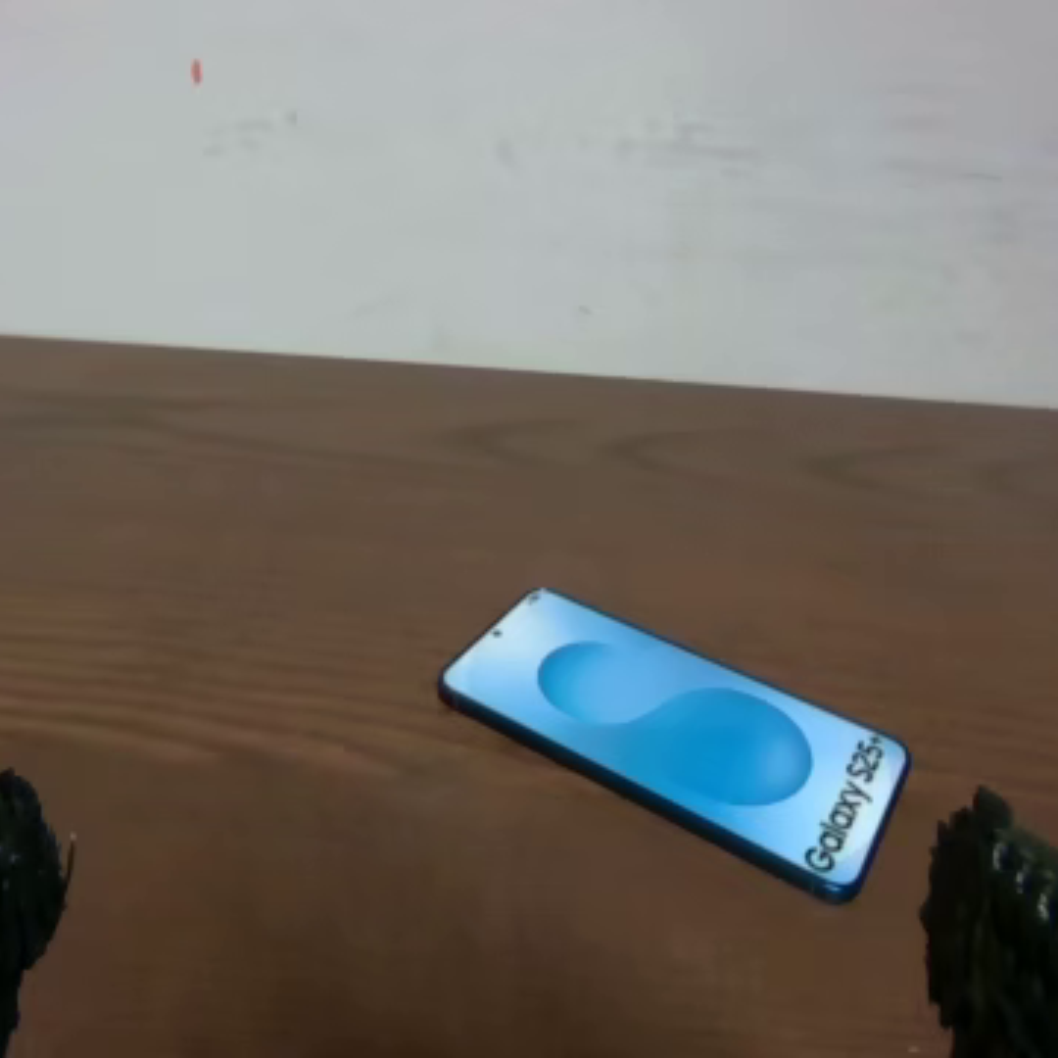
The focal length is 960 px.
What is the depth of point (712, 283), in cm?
58.5
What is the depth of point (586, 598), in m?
0.41
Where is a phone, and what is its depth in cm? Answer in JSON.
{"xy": [774, 777], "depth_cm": 32.3}
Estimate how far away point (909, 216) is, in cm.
55.7
